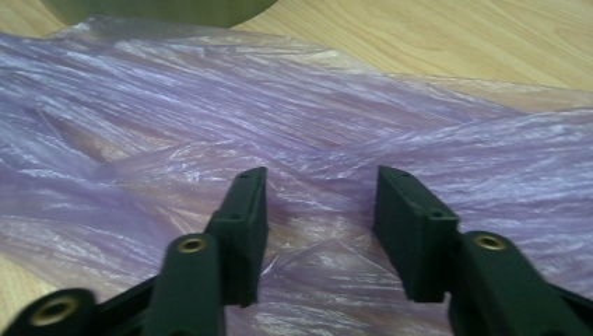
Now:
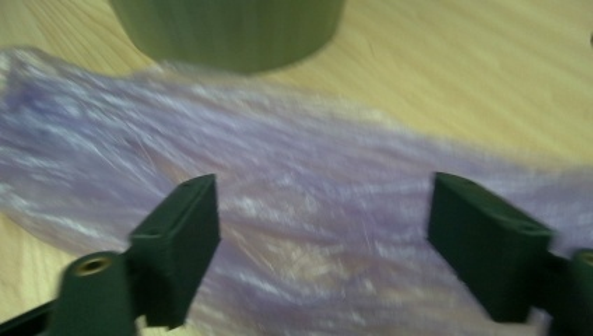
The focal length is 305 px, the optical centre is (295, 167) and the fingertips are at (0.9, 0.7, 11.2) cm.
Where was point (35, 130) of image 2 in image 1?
out of view
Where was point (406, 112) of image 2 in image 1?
[374, 56]
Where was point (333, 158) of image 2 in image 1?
[289, 113]
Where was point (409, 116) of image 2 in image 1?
[378, 60]
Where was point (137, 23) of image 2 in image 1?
out of view
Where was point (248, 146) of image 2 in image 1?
[188, 107]
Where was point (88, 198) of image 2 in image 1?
out of view
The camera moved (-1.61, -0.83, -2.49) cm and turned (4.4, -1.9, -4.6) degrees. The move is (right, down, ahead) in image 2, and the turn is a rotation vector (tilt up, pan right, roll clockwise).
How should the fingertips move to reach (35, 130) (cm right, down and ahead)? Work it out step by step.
Match in image 1: out of view, so can't triangulate
Estimated depth ≈ 16.1 cm
Right of the camera ≈ -13.9 cm
Down from the camera ≈ -2.0 cm
Offset = (right, down, depth) - fingertips = (-13.9, -2.0, 16.1) - (0.9, 0.7, 11.2) = (-14.8, -2.7, 4.9) cm
Between the fingers? no
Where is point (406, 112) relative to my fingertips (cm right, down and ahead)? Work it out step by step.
Match in image 1: (374, 56)
Lens distortion: small
With the camera's turn undone = (374, 56) rotated by (-4.4, 1.9, 4.6) degrees = (390, 88)
Parallax in y = 88 - 112 = -24 px
Pixels from centre = 88 - 167 = -79 px
Depth = (focal length · move down - pixels from centre · move ahead) / parallax = (305 · (-0.83) - (-79) · (-2.49)) / (-24) = (-253.15 - 196.71) / (-24) = -449.86 / (-24) = 18.7 cm
Right of the camera = (x - centre x) · depth / focal length = (406 - 295) · 18.7 / 305 = 6.8 cm
Down from the camera = (y - centre y) · depth / focal length = (112 - 167) · 18.7 / 305 = -3.4 cm
Offset = (right, down, depth) - fingertips = (6.8, -3.4, 18.7) - (0.9, 0.7, 11.2) = (5.9, -4.1, 7.5) cm
Between the fingers? no
